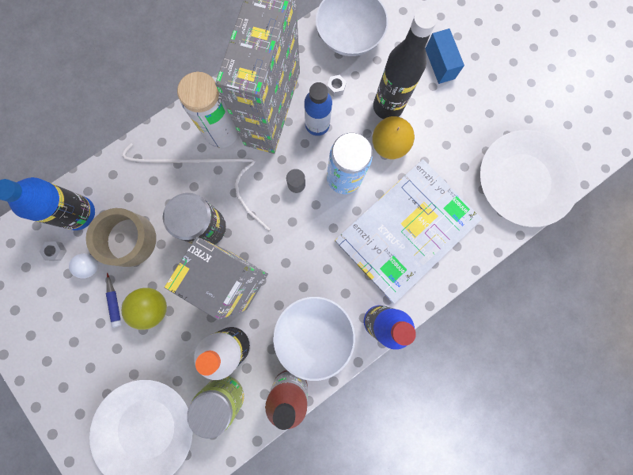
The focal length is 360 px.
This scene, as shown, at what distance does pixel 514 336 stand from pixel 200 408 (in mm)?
1116

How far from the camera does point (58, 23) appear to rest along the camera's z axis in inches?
54.50

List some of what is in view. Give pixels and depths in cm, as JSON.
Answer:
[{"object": "plate", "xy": [141, 431], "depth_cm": 61.4}, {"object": "nut", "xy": [48, 248], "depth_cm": 65.0}, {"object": "bottle", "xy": [287, 400], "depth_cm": 50.8}, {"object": "ball", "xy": [83, 265], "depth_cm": 61.5}]

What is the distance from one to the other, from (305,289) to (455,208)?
309 mm

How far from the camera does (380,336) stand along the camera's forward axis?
518 mm

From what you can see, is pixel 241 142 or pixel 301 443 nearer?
pixel 241 142

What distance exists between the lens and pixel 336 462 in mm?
1187

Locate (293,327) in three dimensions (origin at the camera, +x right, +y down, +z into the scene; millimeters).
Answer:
(-39, 157, 638)

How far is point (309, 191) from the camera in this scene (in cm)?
67.9

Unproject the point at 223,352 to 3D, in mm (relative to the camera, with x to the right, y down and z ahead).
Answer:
(-129, 160, 507)

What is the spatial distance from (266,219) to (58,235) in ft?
1.23

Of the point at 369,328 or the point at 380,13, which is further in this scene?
the point at 380,13

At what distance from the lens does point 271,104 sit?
0.55 meters

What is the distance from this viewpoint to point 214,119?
57.4cm

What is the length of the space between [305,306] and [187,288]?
0.772 feet

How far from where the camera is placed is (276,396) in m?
0.52

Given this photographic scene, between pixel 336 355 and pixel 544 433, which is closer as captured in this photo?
pixel 336 355

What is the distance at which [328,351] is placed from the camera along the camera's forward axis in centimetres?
63.2
